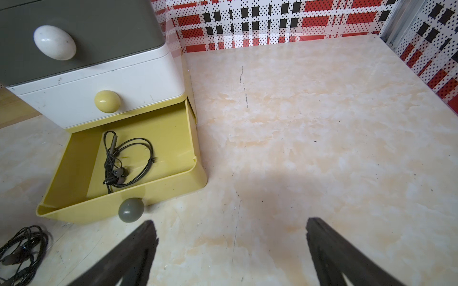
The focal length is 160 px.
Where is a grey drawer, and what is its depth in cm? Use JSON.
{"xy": [113, 29], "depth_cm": 17.7}
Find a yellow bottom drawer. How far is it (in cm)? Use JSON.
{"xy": [64, 201], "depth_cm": 22.4}
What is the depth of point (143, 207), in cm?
21.2
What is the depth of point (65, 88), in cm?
20.7
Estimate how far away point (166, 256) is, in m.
0.204
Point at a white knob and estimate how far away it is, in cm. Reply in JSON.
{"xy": [54, 42], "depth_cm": 15.6}
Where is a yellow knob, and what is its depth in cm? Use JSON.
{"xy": [107, 100], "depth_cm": 21.3}
